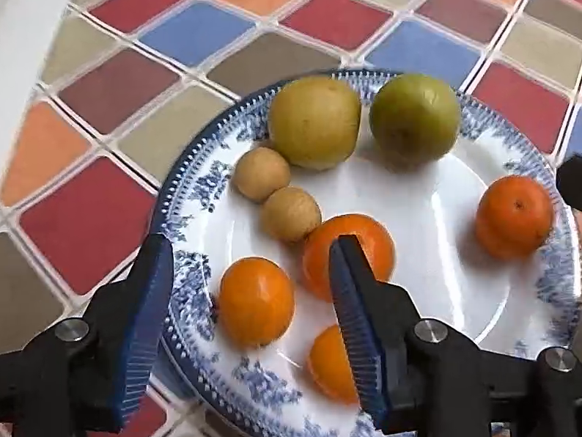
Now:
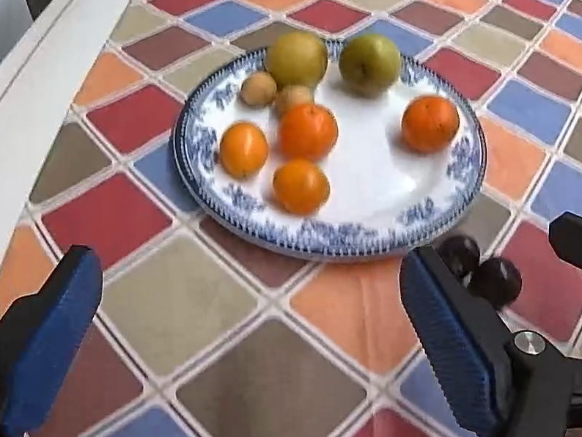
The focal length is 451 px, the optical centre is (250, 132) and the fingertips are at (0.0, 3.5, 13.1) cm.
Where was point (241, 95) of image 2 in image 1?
[237, 185]
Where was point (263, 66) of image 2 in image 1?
[264, 129]
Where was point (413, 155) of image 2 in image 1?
[493, 265]
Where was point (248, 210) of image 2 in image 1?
[277, 406]
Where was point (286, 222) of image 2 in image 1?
[330, 416]
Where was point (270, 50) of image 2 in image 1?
[270, 100]
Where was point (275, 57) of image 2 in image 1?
[283, 123]
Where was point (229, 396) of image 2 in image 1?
out of view
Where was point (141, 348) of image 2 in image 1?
out of view
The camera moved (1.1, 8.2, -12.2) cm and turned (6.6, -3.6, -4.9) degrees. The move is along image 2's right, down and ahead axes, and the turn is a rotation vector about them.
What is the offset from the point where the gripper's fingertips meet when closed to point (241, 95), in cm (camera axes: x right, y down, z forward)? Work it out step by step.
In image 1: (237, 185)
Lens distortion: small
With the camera's turn undone = (237, 185) rotated by (-6.6, 3.6, 4.9) degrees = (259, 238)
Disparity in y = 238 − 95 = 143 px
Pixels from centre = 238 − 132 = 106 px
Depth = (focal length × move down − pixels from centre × move ahead) ÷ disparity = (451 × 8.2 − 106 × (-12.2)) ÷ 143 = (3698.2 − (-1293.2)) ÷ 143 = 4991.4 ÷ 143 = 34.9 cm
Right of the camera = (x − centre x) × depth ÷ focal length = (241 − 250) × 34.9 ÷ 451 = -0.7 cm
Down from the camera = (y − centre y) × depth ÷ focal length = (95 − 132) × 34.9 ÷ 451 = -2.9 cm
From the fingertips = (right, down, depth) − fingertips = (-0.7, -2.9, 34.9) − (0.0, 3.5, 13.1) = (-0.7, -6.4, 21.8) cm
Between the fingers? no
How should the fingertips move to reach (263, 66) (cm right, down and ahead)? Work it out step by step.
In image 1: (264, 129)
Lens distortion: small
With the camera's turn undone = (264, 129) rotated by (-6.6, 3.6, 4.9) degrees = (291, 184)
Disparity in y = 184 − 66 = 118 px
Pixels from centre = 184 − 132 = 52 px
Depth = (focal length × move down − pixels from centre × move ahead) ÷ disparity = (451 × 8.2 − 52 × (-12.2)) ÷ 118 = (3698.2 − (-634.4)) ÷ 118 = 4332.6 ÷ 118 = 36.7 cm
Right of the camera = (x − centre x) × depth ÷ focal length = (263 − 250) × 36.7 ÷ 451 = 1.1 cm
Down from the camera = (y − centre y) × depth ÷ focal length = (66 − 132) × 36.7 ÷ 451 = -5.4 cm
From the fingertips = (right, down, depth) − fingertips = (1.1, -5.4, 36.7) − (0.0, 3.5, 13.1) = (1.1, -8.9, 23.6) cm
Between the fingers? no
